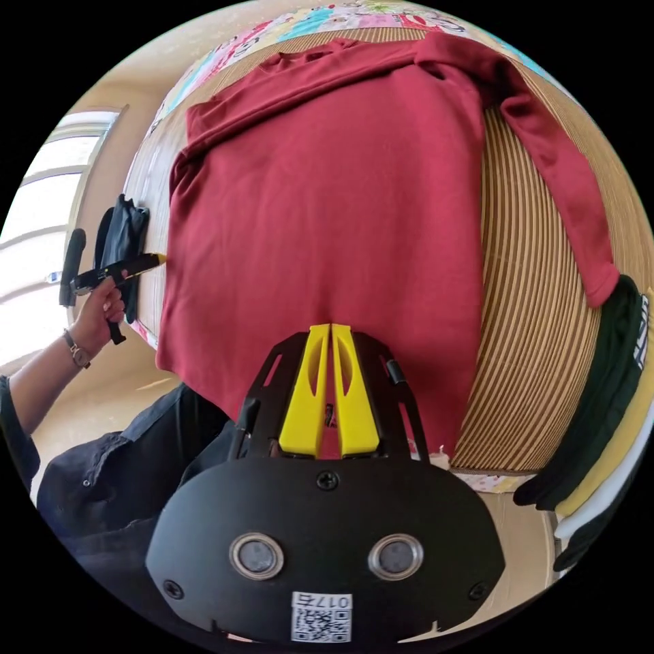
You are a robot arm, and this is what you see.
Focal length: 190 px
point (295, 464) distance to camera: 4.8 centimeters.
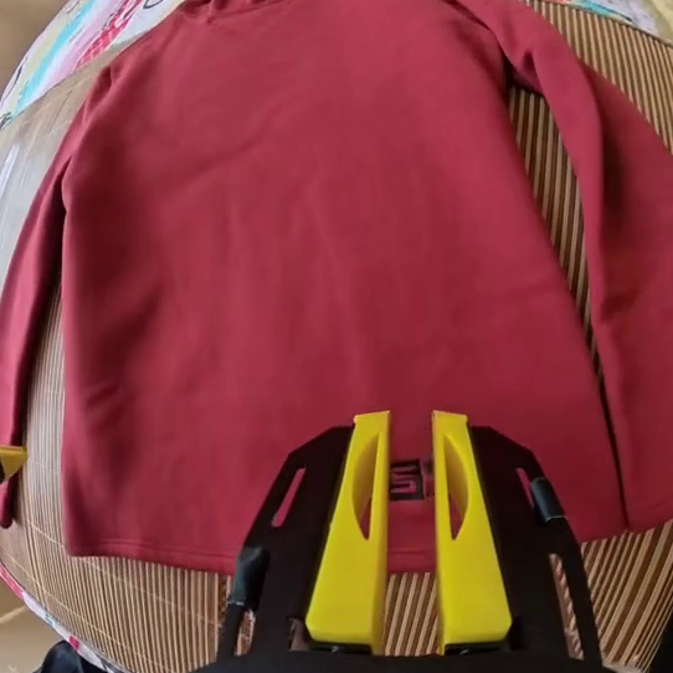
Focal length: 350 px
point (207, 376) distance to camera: 28.2 centimeters.
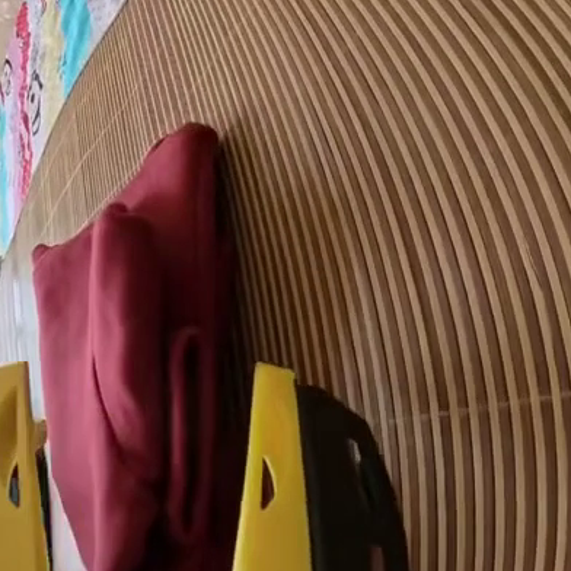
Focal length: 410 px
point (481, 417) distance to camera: 17.8 centimeters.
